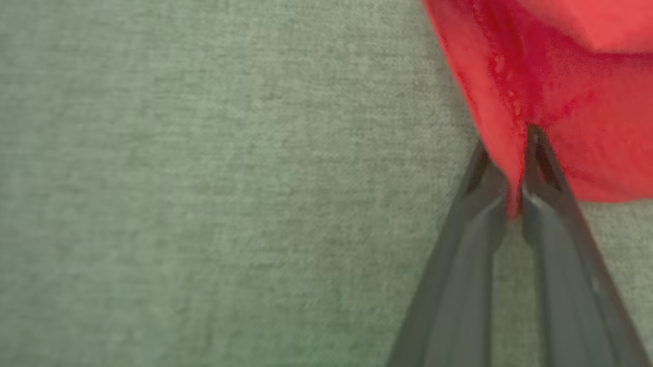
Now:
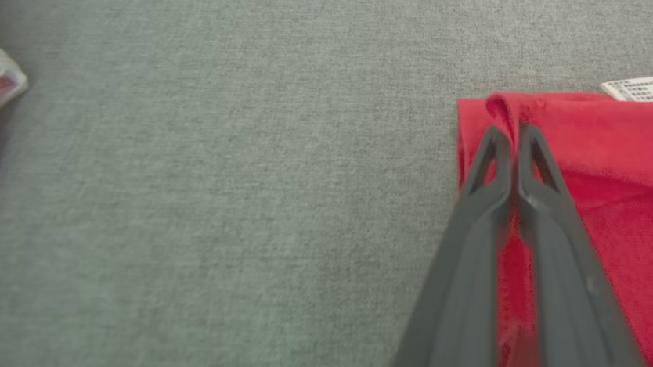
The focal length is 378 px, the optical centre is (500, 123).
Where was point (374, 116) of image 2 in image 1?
out of view
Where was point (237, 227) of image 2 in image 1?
out of view
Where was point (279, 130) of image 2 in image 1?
out of view
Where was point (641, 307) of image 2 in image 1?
[570, 69]
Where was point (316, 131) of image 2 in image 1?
out of view
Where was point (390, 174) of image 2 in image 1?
out of view
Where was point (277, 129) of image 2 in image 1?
out of view
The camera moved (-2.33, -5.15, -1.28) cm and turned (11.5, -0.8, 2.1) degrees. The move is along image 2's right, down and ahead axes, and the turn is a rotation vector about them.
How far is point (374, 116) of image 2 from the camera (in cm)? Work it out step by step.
In image 1: out of view, so can't triangulate
Estimated depth ≈ 13.7 cm
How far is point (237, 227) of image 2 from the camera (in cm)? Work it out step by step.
In image 1: out of view, so can't triangulate
Estimated depth ≈ 11.3 cm
